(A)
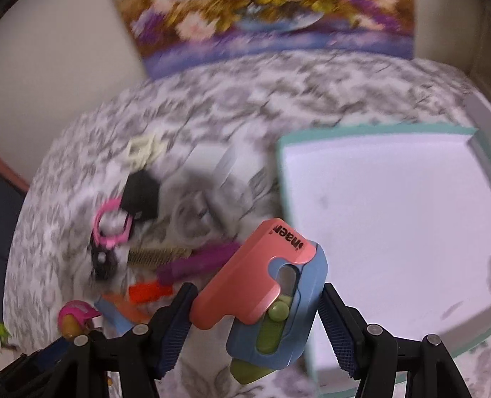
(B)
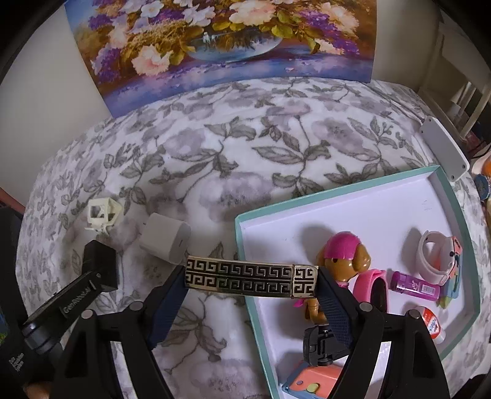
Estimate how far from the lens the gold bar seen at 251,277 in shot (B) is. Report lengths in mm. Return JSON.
{"estimate_mm": 102}
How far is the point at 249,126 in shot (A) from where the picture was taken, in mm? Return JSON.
{"estimate_mm": 265}
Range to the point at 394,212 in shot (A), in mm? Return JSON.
{"estimate_mm": 170}
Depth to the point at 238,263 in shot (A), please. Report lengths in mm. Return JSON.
{"estimate_mm": 99}
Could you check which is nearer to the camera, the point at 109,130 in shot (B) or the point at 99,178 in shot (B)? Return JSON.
{"estimate": "point at 99,178 in shot (B)"}
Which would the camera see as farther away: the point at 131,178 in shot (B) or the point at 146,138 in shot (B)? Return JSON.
{"estimate": "point at 146,138 in shot (B)"}
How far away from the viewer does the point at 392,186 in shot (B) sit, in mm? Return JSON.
{"estimate_mm": 174}
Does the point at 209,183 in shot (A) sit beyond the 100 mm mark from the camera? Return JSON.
{"estimate": true}
